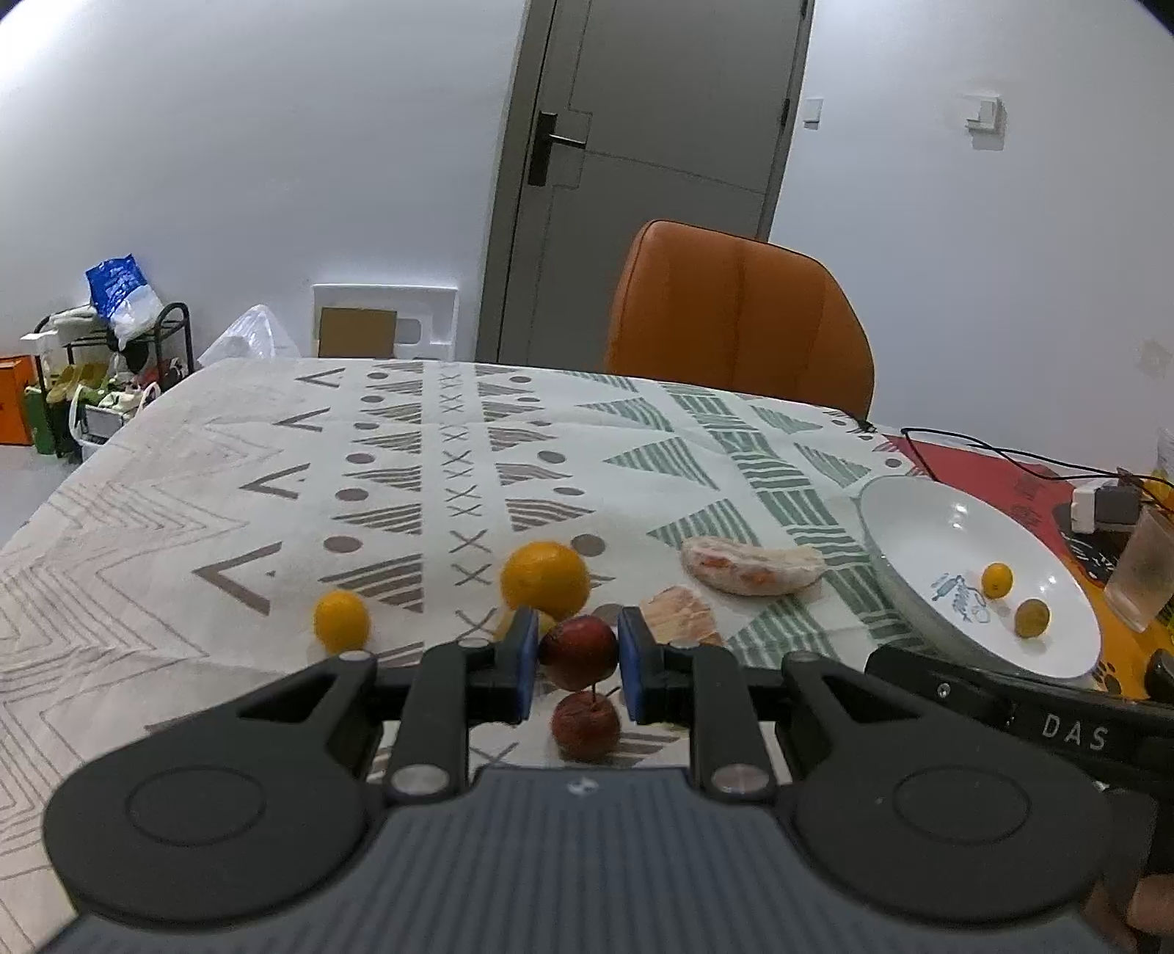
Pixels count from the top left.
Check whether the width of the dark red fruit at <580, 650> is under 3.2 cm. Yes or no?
yes

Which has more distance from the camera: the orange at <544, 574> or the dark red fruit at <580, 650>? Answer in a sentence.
Ranking the dark red fruit at <580, 650> and the orange at <544, 574> by depth, the farther comes out as the orange.

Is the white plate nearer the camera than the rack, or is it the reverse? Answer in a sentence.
For the white plate versus the rack, closer to the camera is the white plate.

